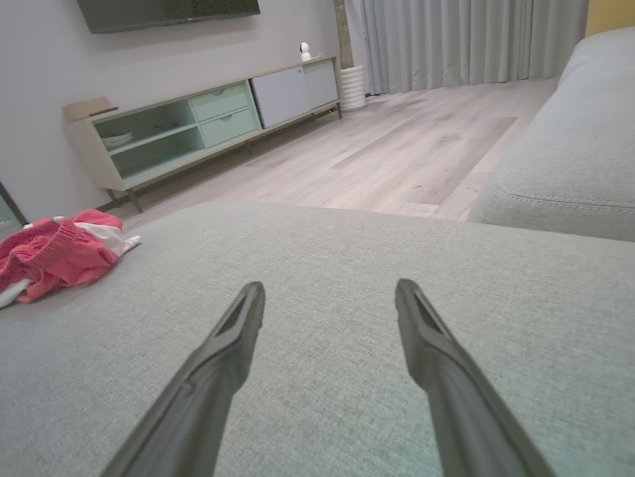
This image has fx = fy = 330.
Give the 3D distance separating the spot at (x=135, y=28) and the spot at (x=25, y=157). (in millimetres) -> 940 millimetres.
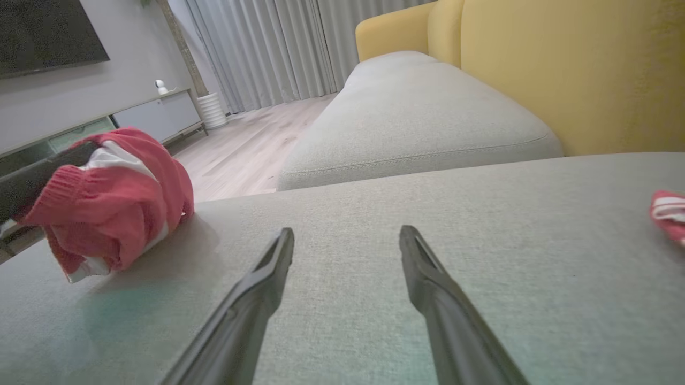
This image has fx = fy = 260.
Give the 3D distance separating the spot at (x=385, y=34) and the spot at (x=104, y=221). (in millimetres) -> 2751 millimetres.
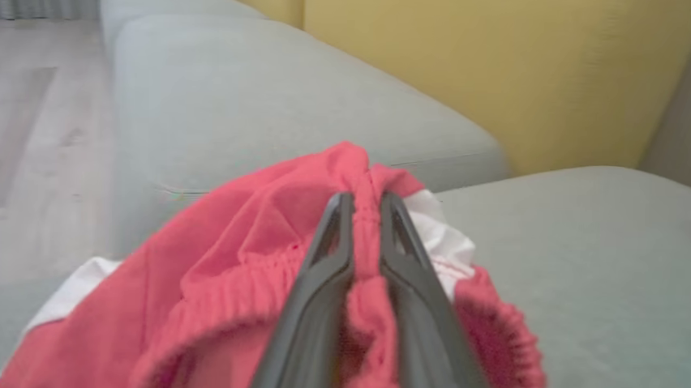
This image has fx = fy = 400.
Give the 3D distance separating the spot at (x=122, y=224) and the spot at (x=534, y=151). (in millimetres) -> 630 millimetres.
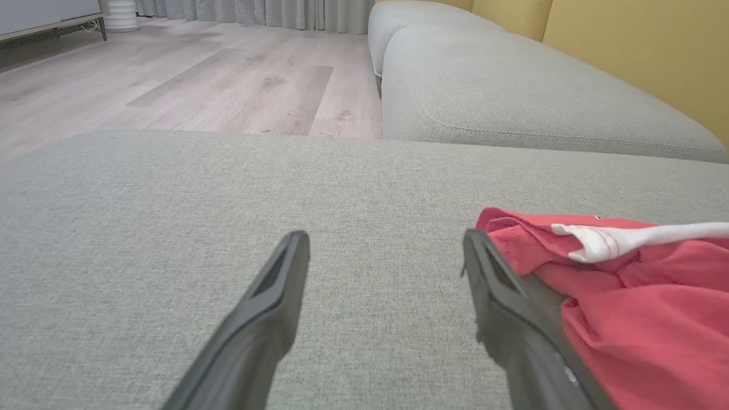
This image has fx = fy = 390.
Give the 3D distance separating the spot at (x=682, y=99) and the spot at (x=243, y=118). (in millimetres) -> 1337 millimetres.
